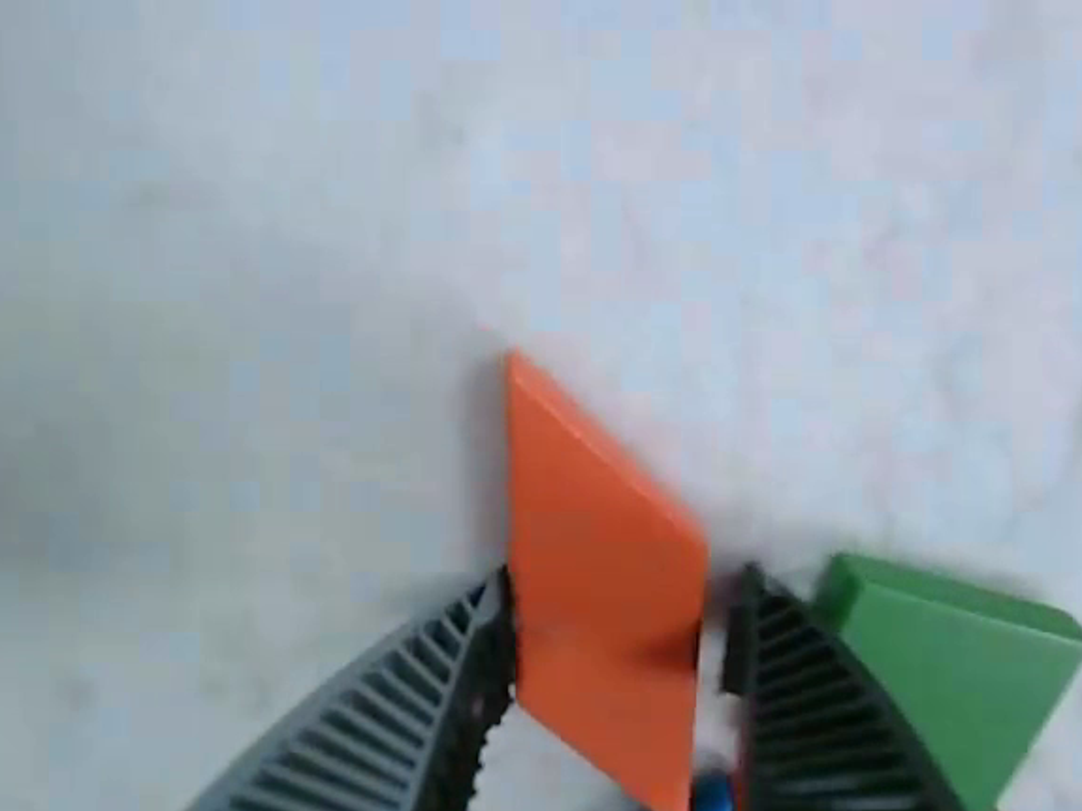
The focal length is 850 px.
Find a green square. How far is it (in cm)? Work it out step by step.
Position in the image: (977, 663)
Endpoints: (818, 595), (1039, 727)
Apparent size = √((1039 - 818)² + (727 - 595)²) = 257 px
Real size ≈ 3.6 cm
Depth = focal length × real size / apparent size = 850 × 3.6 / 257 = 11.9 cm
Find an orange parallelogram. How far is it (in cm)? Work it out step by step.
Position in the image: (608, 556)
Endpoints: (517, 593), (703, 589)
Apparent size = √((703 - 517)² + (593 - 589)²) = 186 px
Real size ≈ 2.4 cm
Depth = focal length × real size / apparent size = 850 × 2.4 / 186 = 11.0 cm
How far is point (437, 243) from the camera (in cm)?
10.0
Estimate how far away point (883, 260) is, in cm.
10.0
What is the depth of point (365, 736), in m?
0.089
